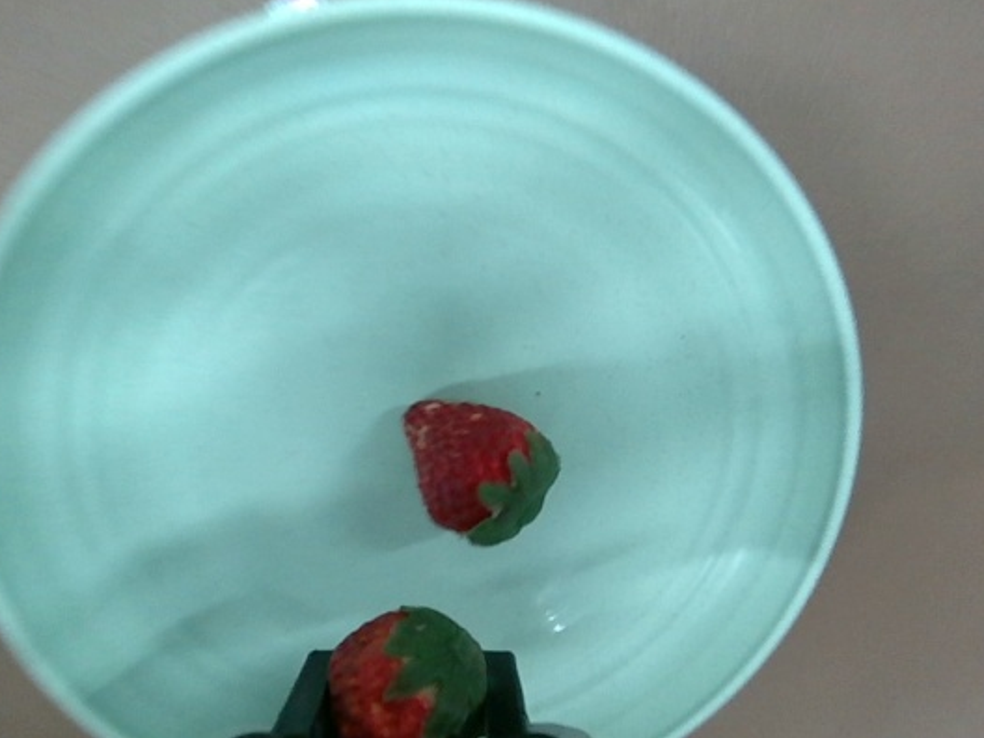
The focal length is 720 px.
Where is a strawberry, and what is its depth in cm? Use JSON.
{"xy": [409, 671], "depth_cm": 13.5}
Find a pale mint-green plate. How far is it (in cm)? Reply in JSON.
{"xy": [364, 205], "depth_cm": 15.7}
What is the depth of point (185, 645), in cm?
18.1
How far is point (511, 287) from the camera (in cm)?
16.7
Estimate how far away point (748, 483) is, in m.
0.18
